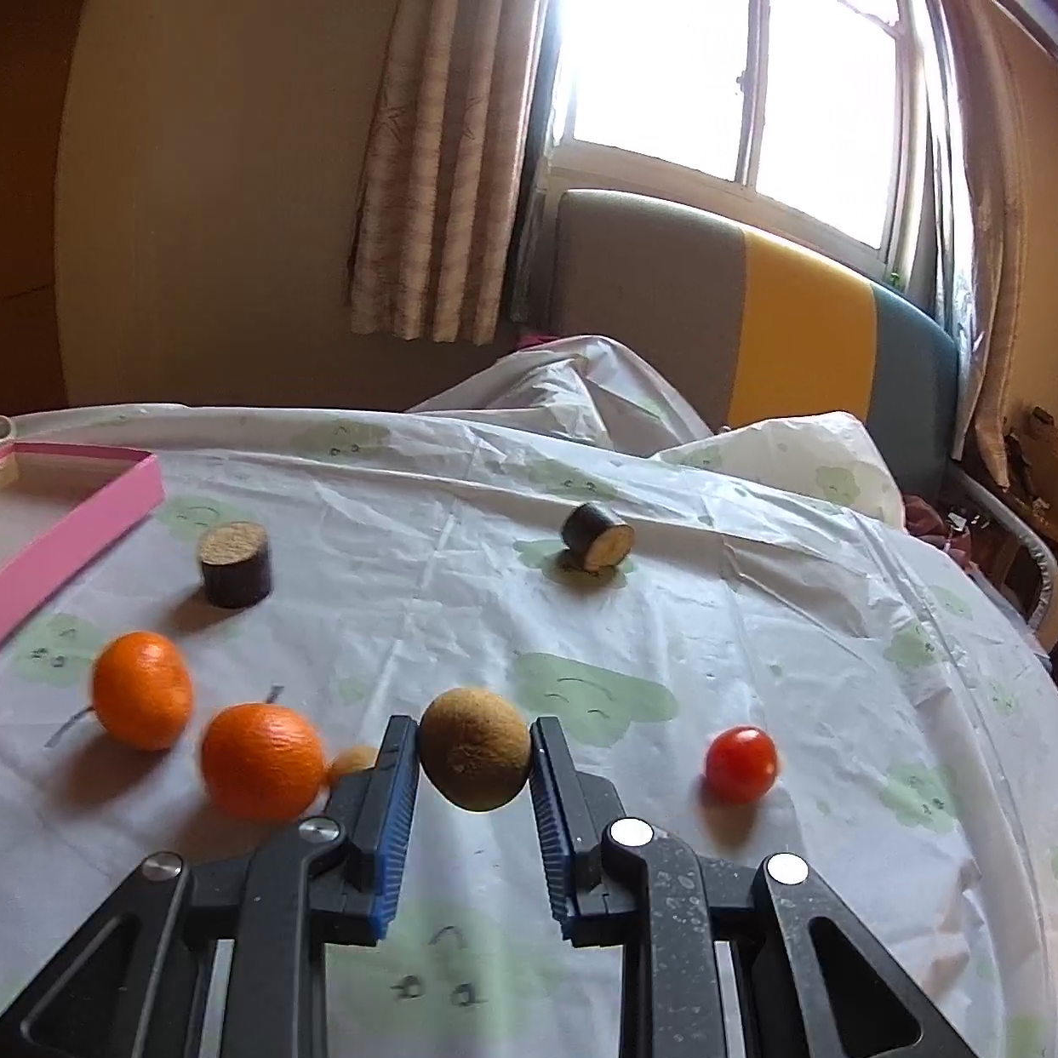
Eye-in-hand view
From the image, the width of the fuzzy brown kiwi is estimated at 2.5 centimeters.
